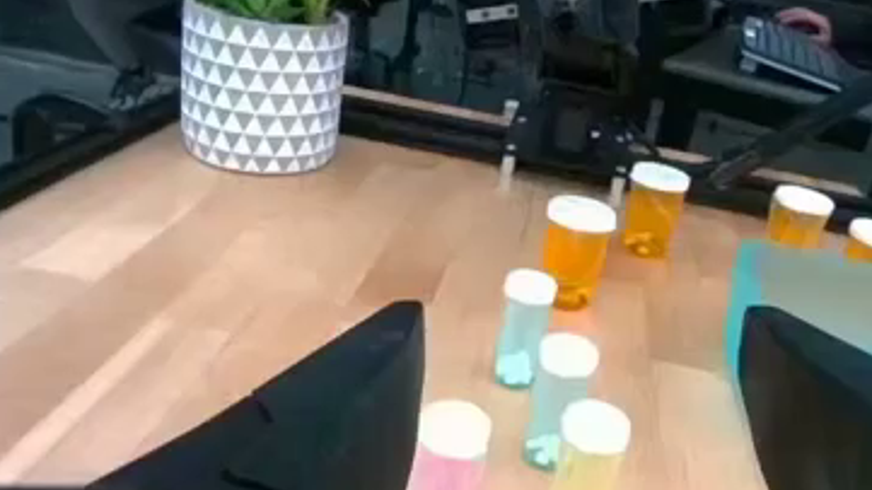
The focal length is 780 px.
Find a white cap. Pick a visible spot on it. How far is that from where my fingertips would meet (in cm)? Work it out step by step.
Where the fingertips would meet: pixel (589, 345), depth ≈ 11.0 cm
White cap: pixel (597, 428), depth ≈ 31.1 cm
Forward = object depth − fingertip depth = 31.1 − 11.0 = 20.1 cm
Right of the fingertips ≈ 2.2 cm
Down from the fingertips ≈ 6.8 cm
Total distance = √(forward² + right² + down²) = √(20.1² + 2.2² + 6.8²) = 21.3 cm
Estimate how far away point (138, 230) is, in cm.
52.4
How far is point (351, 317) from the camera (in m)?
0.471
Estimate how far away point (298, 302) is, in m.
0.475
